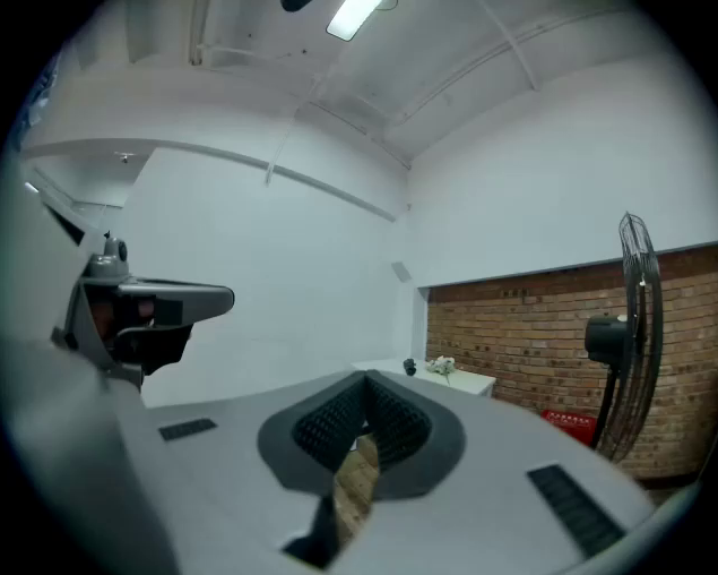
Q: Is the camera closer to the spot at pixel (442, 188) than to the umbrella located at (413, 368)?
A: nope
Q: Measure how far the spot at pixel (424, 164) and the umbrella located at (413, 368) are from each other. Give it in m. Number only.
A: 2.14
Q: Distance from the spot at pixel (442, 188) to the spot at pixel (284, 320)? Give it in m. Number only.
A: 1.84
Q: Is the spot at pixel (284, 320) at less than 2.2 m from the camera?
A: yep
Q: Camera distance of the spot at pixel (345, 239)? Give it in m. Number only.
A: 1.43
